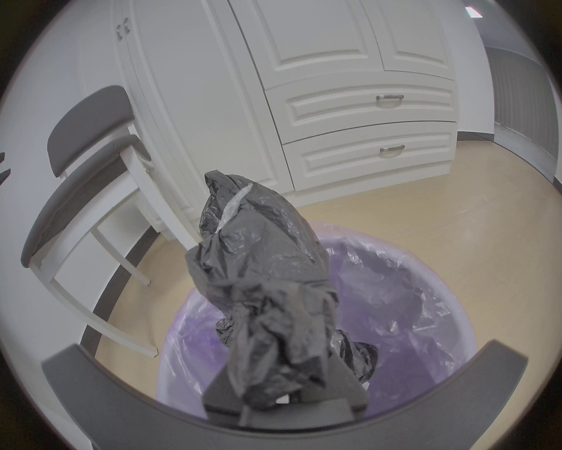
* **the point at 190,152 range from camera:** 472mm
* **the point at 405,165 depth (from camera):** 482mm
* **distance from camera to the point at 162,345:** 301mm
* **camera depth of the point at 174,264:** 592mm
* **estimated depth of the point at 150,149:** 445mm
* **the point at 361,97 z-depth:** 353mm
